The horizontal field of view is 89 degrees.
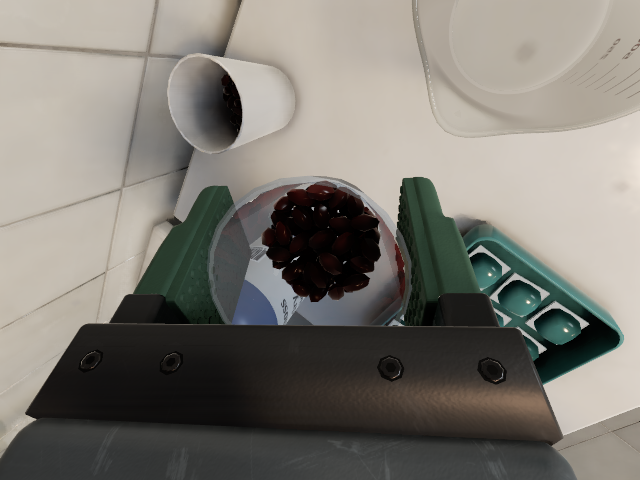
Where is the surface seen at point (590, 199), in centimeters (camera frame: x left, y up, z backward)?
(-22.2, 3.3, -26.6)

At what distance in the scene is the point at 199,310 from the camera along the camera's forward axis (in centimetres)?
9.8

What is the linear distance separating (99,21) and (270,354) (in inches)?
11.37

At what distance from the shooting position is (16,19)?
19.4 cm

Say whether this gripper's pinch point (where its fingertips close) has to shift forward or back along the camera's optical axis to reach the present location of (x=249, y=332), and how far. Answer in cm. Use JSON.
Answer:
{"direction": "back", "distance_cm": 6.3}

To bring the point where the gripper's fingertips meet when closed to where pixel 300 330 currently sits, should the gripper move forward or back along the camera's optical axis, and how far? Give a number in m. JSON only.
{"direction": "back", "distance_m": 0.064}

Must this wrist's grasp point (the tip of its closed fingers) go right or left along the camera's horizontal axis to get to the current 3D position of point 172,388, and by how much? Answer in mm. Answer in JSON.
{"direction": "left", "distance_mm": 27}

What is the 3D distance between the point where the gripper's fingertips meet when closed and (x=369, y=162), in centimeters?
20.9

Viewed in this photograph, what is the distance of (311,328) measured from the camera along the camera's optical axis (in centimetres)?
6.8

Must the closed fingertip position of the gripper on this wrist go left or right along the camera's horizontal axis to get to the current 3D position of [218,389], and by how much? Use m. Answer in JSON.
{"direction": "left", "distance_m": 0.018}

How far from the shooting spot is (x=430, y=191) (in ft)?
0.348

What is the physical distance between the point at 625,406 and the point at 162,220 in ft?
1.994

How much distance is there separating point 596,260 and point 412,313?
0.286 meters

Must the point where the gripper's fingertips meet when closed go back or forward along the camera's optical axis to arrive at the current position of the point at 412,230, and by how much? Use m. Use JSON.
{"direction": "back", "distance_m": 0.036}

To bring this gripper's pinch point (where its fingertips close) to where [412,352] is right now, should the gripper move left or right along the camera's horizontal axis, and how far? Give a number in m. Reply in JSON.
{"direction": "right", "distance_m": 0.019}

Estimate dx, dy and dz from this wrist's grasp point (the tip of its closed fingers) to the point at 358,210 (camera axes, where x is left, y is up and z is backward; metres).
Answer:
(-0.017, 0.004, 0.000)

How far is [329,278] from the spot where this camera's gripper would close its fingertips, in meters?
0.028

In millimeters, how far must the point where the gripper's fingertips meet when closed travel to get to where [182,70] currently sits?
203

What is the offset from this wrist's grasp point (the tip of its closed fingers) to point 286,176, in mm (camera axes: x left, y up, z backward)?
(37, 63, -232)

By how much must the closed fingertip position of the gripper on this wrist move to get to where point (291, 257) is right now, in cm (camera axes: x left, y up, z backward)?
(1.2, -1.6, -1.8)
